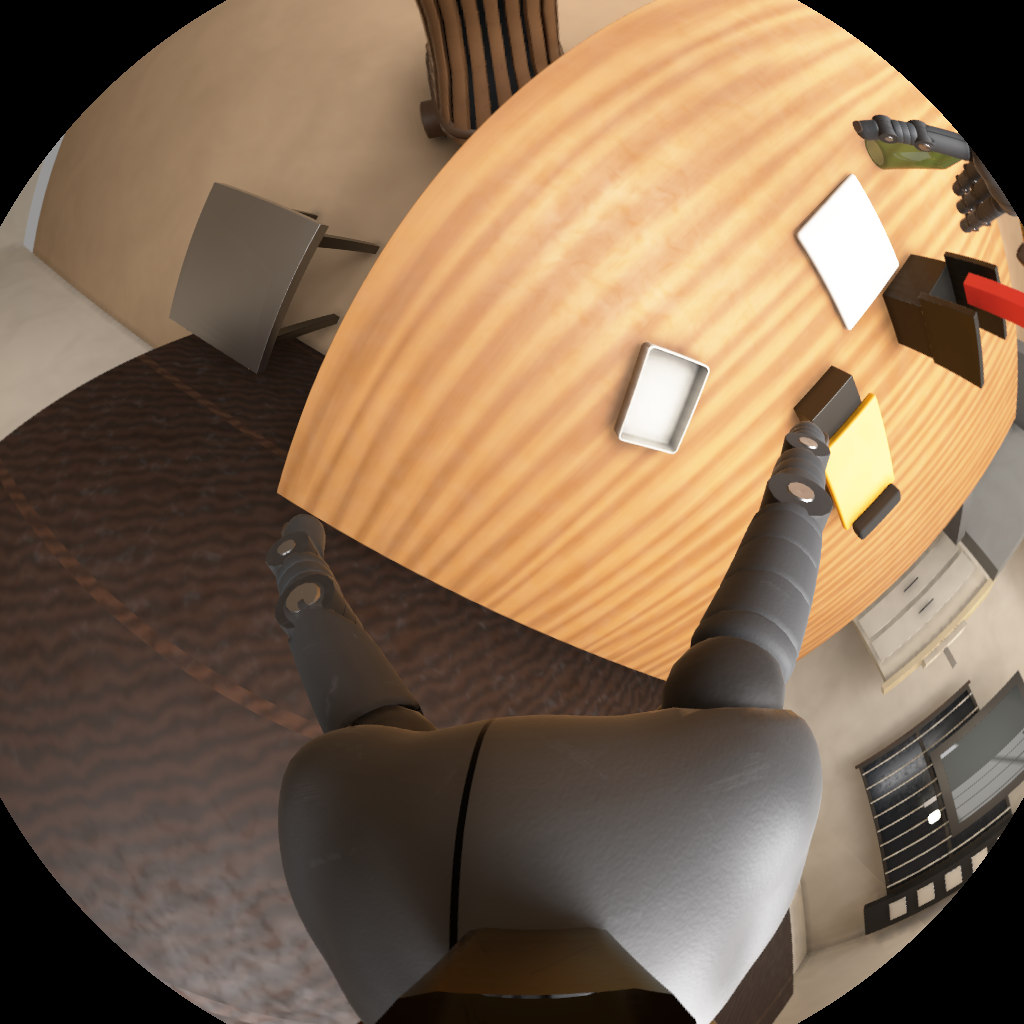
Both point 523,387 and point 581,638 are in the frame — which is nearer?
point 523,387

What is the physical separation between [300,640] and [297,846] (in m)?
0.06

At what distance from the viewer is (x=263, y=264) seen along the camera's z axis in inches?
19.39

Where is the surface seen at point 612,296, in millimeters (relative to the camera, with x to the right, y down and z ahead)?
(118, -253, 350)

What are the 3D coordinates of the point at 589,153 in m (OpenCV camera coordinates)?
(0.087, -0.401, 0.242)

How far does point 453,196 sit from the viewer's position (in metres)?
0.28

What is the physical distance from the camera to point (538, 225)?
0.30 metres

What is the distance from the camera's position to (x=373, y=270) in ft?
1.08

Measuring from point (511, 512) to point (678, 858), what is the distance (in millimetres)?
523

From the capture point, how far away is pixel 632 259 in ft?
1.05

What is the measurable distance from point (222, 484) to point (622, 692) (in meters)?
1.10

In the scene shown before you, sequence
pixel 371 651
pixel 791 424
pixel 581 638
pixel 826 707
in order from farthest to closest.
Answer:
pixel 826 707 → pixel 581 638 → pixel 791 424 → pixel 371 651

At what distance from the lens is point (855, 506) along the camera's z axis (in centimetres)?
43.5

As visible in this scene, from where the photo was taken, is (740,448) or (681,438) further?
(740,448)

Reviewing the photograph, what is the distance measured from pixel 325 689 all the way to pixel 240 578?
56.9cm

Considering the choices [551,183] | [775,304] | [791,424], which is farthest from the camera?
[791,424]

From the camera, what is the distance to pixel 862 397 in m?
0.38

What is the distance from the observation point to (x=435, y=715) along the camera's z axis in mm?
529

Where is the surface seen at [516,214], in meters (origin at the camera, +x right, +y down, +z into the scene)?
(0.005, -0.331, 0.296)

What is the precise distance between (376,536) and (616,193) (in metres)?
0.61

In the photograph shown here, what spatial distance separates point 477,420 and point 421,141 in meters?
1.07

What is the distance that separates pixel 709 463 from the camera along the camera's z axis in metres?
0.48

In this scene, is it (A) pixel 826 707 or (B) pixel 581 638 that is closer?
(B) pixel 581 638
